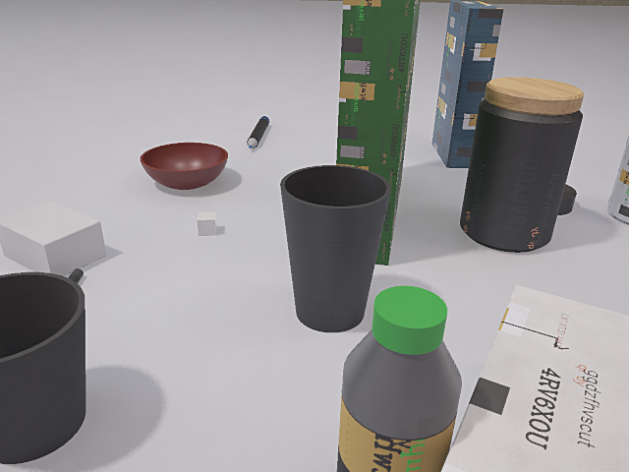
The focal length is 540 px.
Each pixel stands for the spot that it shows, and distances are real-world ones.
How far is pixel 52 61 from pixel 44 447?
1162 mm

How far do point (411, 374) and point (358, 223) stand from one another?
0.469ft

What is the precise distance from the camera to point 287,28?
1839 millimetres

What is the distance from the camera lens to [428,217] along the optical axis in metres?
0.57

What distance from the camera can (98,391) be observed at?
339 mm

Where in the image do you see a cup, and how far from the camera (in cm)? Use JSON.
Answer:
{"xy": [333, 241], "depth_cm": 34.9}

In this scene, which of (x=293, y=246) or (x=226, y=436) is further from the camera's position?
(x=293, y=246)

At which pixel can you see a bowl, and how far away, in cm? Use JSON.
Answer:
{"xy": [183, 161], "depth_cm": 66.0}

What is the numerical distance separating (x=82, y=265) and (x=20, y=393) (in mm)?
215

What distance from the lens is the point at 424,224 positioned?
0.55 m

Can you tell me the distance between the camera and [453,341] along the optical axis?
1.275ft

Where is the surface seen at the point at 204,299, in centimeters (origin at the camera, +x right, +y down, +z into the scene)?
(-8.6, 5.0, 42.9)

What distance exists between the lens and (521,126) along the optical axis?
1.468ft

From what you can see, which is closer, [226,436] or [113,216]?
[226,436]

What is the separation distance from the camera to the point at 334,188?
15.94 inches

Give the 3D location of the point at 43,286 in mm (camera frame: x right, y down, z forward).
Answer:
(-156, 29, 315)

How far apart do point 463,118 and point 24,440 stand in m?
0.57

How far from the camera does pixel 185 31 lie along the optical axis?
1694mm
